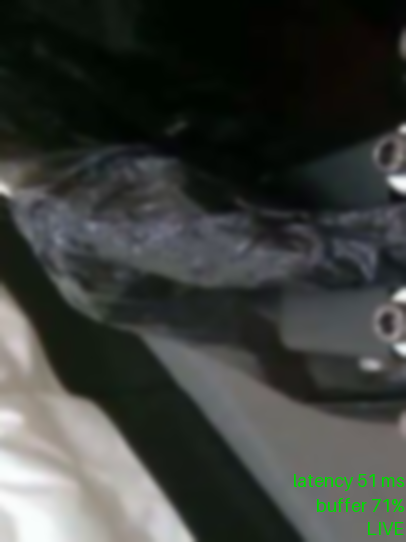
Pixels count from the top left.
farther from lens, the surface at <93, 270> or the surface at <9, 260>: the surface at <9, 260>
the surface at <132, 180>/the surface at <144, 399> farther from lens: the surface at <144, 399>
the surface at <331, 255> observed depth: 95 millimetres
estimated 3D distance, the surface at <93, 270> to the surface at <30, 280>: 620 millimetres
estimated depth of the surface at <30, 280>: 723 millimetres
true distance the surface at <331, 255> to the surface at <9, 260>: 683 millimetres
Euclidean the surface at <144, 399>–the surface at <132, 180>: 492 millimetres
